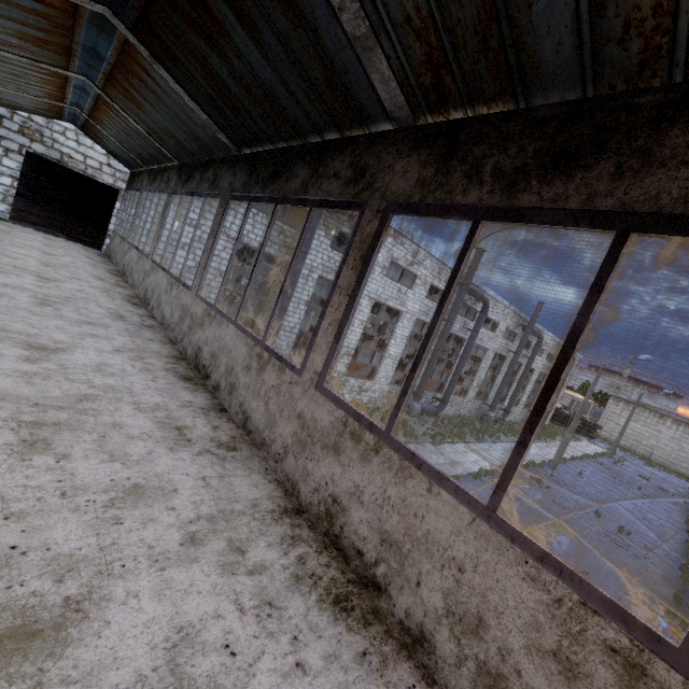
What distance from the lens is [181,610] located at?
1.54 meters

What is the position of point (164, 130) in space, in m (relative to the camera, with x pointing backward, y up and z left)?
(-5.94, 3.69, 3.11)

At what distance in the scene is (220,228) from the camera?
192 inches

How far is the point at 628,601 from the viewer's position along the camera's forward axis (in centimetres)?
1228

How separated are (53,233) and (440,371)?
50.5 meters

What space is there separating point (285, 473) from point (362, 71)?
301cm

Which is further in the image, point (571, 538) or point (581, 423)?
point (581, 423)

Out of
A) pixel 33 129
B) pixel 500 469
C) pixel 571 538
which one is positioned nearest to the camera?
pixel 33 129

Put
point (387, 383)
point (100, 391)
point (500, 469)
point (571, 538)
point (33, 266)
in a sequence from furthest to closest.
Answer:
1. point (387, 383)
2. point (500, 469)
3. point (571, 538)
4. point (33, 266)
5. point (100, 391)

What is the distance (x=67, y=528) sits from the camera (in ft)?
5.60

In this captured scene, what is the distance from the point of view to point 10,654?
1.19 metres

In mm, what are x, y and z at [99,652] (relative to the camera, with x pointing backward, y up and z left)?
(-1282, -1148, 912)

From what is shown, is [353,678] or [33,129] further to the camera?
[33,129]

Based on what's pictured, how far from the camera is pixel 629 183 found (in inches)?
59.1

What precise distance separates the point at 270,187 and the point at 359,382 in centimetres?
1914

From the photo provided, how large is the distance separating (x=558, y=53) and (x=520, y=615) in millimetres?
2553

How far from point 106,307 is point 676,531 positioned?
34200 millimetres

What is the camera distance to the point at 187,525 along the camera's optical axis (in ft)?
6.57

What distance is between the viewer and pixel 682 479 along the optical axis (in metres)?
49.6

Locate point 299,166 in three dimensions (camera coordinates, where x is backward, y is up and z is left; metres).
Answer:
(-3.57, 1.85, 0.46)

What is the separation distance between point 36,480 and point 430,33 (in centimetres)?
328

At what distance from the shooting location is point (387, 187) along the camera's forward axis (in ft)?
8.46

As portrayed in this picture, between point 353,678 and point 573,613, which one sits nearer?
point 573,613
